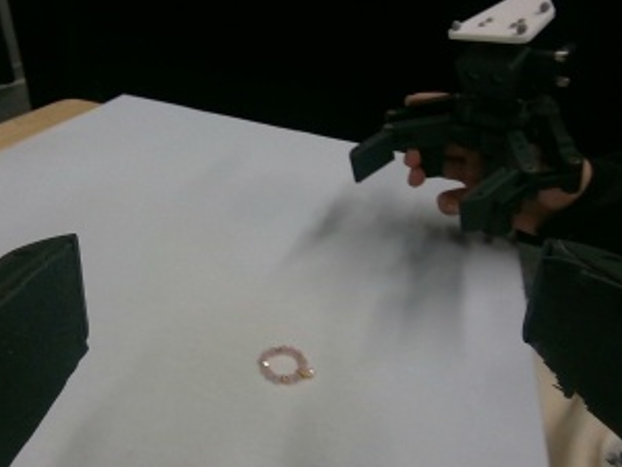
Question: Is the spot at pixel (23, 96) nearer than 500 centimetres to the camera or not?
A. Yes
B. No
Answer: A. Yes

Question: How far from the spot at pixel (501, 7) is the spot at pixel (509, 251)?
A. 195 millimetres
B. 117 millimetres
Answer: A. 195 millimetres

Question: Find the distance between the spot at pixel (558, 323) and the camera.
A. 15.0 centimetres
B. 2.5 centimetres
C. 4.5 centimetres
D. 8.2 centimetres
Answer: D. 8.2 centimetres

